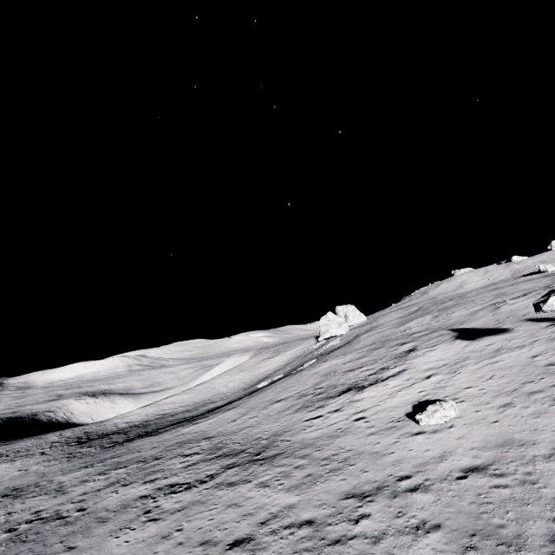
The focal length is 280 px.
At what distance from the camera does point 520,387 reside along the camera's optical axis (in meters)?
13.2

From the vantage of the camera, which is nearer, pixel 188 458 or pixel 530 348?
pixel 530 348

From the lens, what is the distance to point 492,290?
141ft

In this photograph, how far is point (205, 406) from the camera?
50.7 metres

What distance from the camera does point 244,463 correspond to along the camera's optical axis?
15.6 metres

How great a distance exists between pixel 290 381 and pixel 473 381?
764 inches

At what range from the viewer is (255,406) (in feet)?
88.9

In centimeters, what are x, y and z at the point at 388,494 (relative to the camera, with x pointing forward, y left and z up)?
(959, -385, -750)

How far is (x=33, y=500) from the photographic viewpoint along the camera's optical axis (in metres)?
20.2

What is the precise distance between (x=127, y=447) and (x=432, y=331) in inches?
1392

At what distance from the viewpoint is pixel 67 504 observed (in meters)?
17.9

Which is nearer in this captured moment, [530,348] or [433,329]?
[530,348]

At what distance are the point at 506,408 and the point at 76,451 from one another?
1848 inches

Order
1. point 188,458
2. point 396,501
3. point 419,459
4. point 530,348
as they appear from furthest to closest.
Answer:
point 188,458 > point 530,348 > point 419,459 > point 396,501

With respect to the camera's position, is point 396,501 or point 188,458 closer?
point 396,501

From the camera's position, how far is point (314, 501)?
10.5 meters

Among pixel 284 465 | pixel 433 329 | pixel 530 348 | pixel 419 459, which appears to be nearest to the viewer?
pixel 419 459

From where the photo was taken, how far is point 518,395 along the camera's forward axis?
12.6m

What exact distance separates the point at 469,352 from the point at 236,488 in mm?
17444

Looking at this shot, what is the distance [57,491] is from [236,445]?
14855 millimetres

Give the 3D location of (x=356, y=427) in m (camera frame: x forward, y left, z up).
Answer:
(15.12, -4.32, -8.20)

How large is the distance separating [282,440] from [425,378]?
10.0m

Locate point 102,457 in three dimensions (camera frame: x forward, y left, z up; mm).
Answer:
(28406, 17887, -18420)
